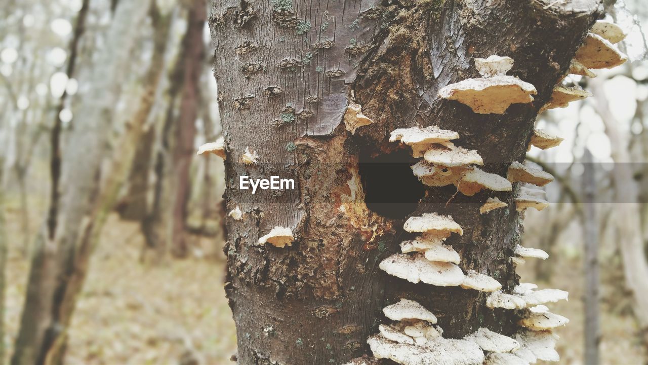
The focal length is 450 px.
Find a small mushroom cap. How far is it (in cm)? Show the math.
Pixel: (489, 93)
Endpoints: (439, 94), (536, 93)
Apparent size = √((536 - 439)² + (94 - 93)²) = 97 px
Real size ≈ 7.8 cm
Distance from the camera = focal length × real size / apparent size = 450 × 7.8 / 97 = 36.2 cm
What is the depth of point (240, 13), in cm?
41.0
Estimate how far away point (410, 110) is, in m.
0.400
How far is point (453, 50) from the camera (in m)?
0.383
